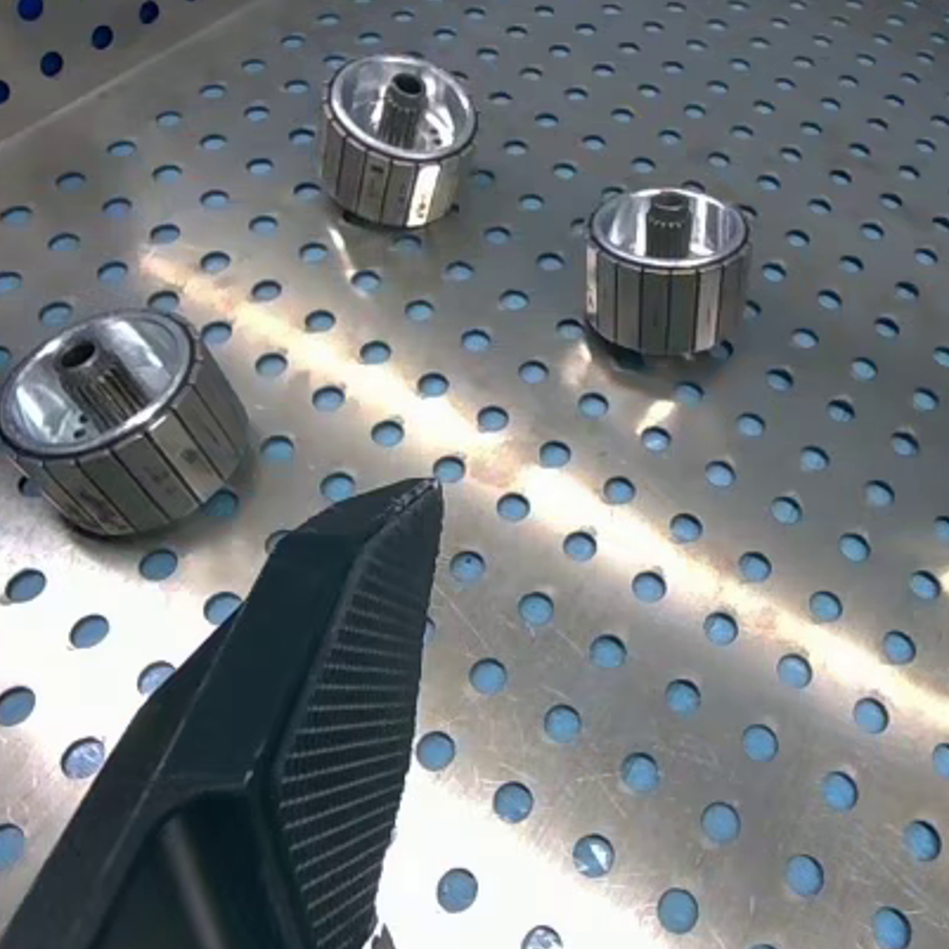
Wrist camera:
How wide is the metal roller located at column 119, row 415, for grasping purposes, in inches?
~1.5 inches

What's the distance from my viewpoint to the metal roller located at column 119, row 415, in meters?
~0.182 meters

